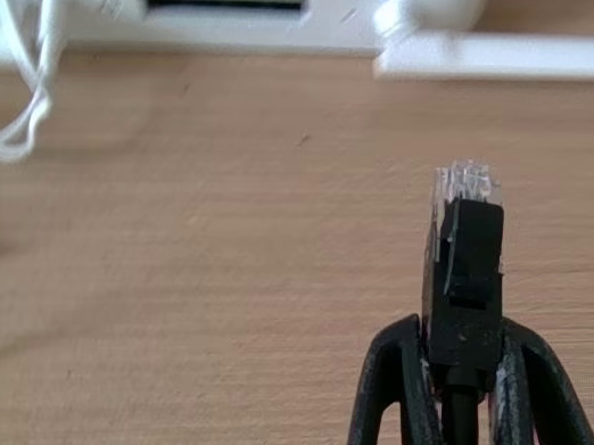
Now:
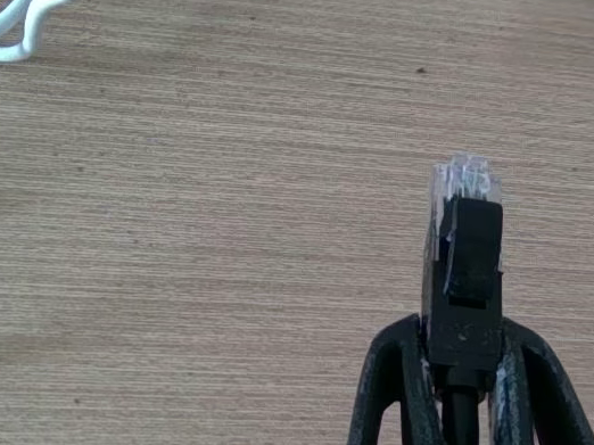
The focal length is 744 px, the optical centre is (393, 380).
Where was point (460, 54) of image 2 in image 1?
[333, 126]
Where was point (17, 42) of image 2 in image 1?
[24, 141]
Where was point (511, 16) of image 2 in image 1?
[369, 98]
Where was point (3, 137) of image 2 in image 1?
[18, 204]
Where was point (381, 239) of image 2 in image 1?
[279, 253]
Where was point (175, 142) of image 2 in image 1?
[134, 199]
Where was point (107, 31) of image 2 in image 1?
[87, 130]
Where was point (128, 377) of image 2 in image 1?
[104, 355]
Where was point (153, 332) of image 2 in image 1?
[121, 324]
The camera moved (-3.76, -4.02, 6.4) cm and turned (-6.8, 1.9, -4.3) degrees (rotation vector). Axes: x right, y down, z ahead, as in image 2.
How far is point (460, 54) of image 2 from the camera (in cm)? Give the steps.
Same point in image 1: (333, 126)
Lens distortion: small
With the camera's turn undone = (333, 126) rotated by (6.8, -1.9, 4.3) degrees = (328, 17)
Shift in x = 328 - 460 = -132 px
Pixels from centre = 328 - 393 = -65 px
Depth = (focal length · move right - pixels from centre · move ahead) / shift = (744 · (-3.76) - (-65) · 6.4) / (-132) = (-2797.44 - (-416)) / (-132) = -2381.44 / (-132) = 18.0 cm
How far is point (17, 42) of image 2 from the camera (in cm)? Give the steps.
Same point in image 1: (24, 141)
Lens distortion: small
With the camera's turn undone = (24, 141) rotated by (6.8, -1.9, 4.3) degrees = (-3, 4)
Shift in y = 4 - 42 = -38 px
Pixels from centre = 4 - 380 = -376 px
Depth = (focal length · move down - pixels from centre · move ahead) / shift = (744 · (-4.02) - (-376) · 6.4) / (-38) = (-2990.88 - (-2406.4)) / (-38) = -584.48 / (-38) = 15.4 cm
